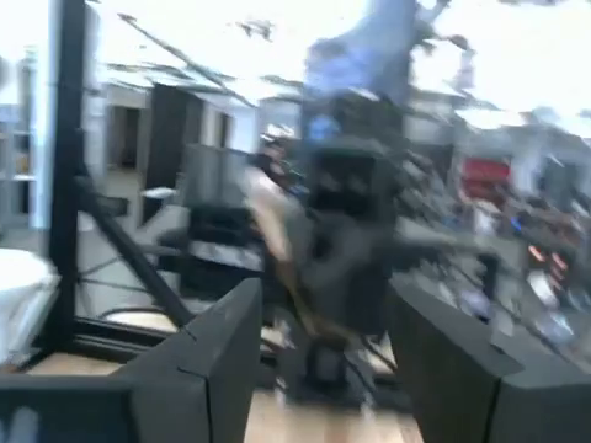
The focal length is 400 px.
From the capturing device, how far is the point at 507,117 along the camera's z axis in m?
3.682

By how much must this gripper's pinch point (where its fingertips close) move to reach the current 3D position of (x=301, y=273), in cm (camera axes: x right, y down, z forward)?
(-0.5, 0.7, 8.6)

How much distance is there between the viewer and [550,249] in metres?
3.594

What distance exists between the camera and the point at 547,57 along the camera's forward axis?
3.590 metres

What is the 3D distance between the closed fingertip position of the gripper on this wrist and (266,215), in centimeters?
11.8

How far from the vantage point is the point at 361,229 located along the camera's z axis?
22.1 centimetres

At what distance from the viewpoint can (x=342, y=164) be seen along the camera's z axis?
0.246 metres

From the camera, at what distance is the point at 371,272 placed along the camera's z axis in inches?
8.02

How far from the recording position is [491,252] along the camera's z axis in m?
0.218

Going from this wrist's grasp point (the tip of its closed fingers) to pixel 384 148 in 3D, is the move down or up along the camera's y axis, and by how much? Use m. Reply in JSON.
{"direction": "up", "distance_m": 0.063}

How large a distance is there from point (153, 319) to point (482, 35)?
12.730 feet

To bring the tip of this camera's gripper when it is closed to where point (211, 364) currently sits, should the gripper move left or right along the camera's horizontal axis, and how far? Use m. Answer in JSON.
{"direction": "left", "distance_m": 0.021}

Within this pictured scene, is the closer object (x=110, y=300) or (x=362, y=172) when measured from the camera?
(x=362, y=172)

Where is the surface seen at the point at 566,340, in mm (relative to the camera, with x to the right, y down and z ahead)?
(1892, 828, 2800)

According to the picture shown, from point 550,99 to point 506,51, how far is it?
604 millimetres

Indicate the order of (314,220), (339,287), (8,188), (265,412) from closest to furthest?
1. (339,287)
2. (314,220)
3. (265,412)
4. (8,188)

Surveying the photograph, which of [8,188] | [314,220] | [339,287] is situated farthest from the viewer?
[8,188]

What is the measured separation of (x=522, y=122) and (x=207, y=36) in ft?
9.871

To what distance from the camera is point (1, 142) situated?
332.8 centimetres

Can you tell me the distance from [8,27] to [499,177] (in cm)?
427.0

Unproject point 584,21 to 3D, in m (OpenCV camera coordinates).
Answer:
(2.548, -1.767, 3.560)

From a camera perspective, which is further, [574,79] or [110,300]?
[574,79]

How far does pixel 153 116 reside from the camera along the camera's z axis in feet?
10.035

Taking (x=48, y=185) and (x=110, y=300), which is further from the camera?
(x=110, y=300)

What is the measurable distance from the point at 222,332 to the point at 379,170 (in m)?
0.186

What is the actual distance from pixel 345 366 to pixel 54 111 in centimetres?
46.9

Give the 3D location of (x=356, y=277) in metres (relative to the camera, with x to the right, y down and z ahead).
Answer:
(0.031, 0.028, 0.203)
